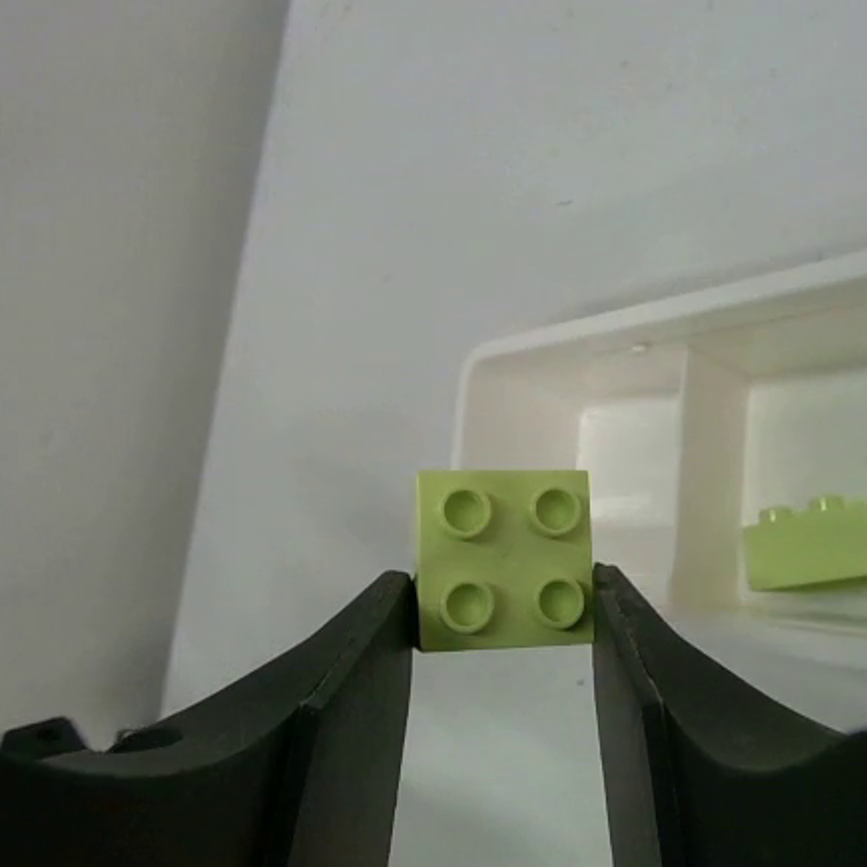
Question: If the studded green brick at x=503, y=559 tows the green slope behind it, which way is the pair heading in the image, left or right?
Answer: left

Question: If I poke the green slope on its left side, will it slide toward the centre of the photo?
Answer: no

